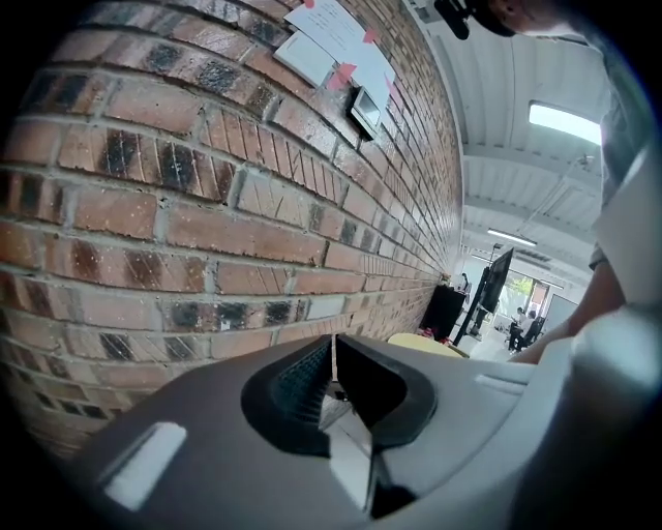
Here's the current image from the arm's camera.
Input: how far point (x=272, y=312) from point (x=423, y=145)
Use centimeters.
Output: 76.0
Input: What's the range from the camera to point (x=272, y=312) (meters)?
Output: 0.254
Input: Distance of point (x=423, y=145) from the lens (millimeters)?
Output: 481
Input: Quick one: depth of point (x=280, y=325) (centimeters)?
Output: 27.6
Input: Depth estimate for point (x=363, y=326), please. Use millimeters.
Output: 543
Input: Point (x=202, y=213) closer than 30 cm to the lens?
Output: Yes
